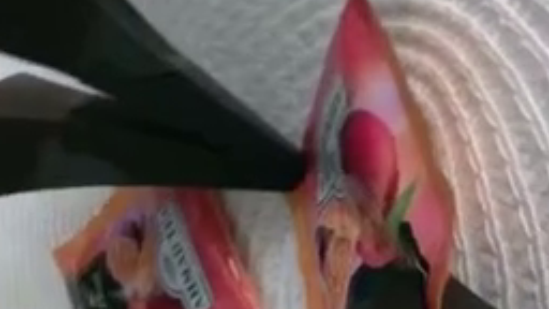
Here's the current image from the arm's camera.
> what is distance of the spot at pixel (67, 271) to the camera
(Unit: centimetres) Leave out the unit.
24.3
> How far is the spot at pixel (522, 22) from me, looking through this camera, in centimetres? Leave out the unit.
13.0
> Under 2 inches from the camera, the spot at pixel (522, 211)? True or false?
False
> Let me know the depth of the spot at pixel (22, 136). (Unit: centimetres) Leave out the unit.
15.9
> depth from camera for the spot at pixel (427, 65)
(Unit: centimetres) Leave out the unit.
14.5
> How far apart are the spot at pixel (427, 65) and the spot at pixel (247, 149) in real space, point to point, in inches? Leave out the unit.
2.0
